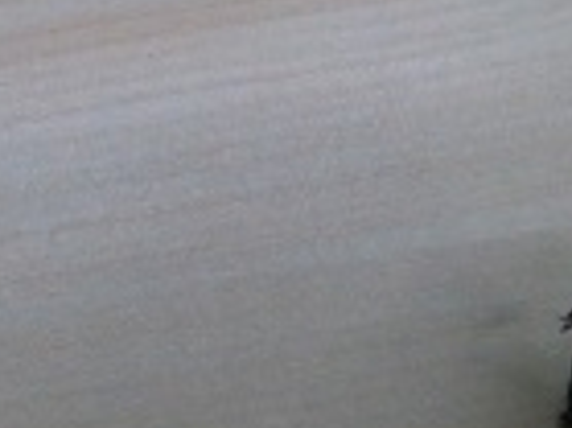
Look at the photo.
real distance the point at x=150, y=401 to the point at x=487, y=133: 0.06 m
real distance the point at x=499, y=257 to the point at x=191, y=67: 0.04 m
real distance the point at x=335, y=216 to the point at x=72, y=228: 0.03 m
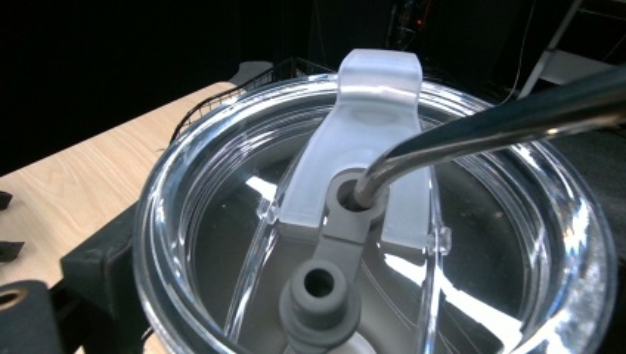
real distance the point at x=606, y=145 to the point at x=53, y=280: 2.13 m
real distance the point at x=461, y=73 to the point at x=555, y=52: 0.39 m
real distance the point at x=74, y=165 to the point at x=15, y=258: 0.16 m
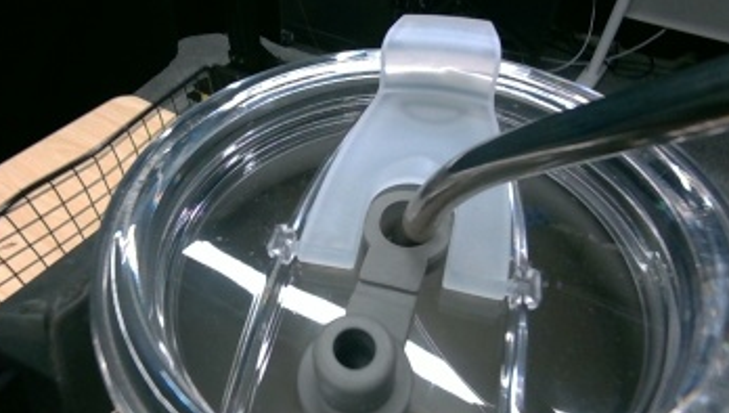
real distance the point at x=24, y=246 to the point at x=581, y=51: 1.76 m
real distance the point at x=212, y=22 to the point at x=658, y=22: 1.49 m
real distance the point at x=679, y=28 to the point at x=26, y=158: 1.72 m
